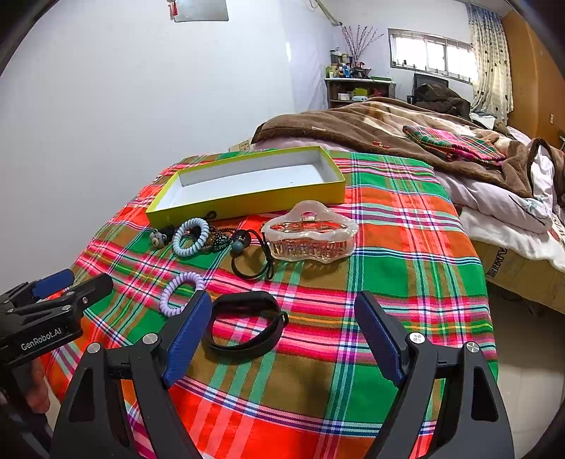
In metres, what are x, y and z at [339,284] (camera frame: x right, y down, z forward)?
(0.053, 0.042, 0.185)

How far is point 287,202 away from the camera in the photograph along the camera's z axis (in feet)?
0.89

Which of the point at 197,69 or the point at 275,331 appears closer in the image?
the point at 275,331

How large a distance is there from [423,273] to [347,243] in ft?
0.27

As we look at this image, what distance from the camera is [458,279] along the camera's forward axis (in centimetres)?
15.7

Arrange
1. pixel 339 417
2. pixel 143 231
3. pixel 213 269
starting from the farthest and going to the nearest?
1. pixel 143 231
2. pixel 213 269
3. pixel 339 417

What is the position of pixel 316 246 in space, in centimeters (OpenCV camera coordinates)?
(3.3, 0.8, 19.6)

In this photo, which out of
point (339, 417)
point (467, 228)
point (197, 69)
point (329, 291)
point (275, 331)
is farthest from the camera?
point (197, 69)

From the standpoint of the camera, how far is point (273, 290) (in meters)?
0.19

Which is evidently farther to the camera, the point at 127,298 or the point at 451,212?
the point at 451,212

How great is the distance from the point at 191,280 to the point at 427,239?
0.848 ft

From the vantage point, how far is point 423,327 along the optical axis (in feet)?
0.44

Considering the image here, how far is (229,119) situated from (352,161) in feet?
3.53

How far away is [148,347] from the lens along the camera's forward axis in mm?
63

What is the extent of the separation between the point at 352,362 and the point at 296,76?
2035mm

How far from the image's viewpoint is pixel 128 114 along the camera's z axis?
670mm

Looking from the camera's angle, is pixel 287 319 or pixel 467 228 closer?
pixel 287 319

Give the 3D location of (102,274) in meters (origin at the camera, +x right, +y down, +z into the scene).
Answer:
(-0.143, 0.030, 0.130)

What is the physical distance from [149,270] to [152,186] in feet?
0.94

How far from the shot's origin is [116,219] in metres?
0.34

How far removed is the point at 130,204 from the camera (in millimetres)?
365

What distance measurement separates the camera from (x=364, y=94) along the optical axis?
186.3 centimetres

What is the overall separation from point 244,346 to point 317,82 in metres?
2.36
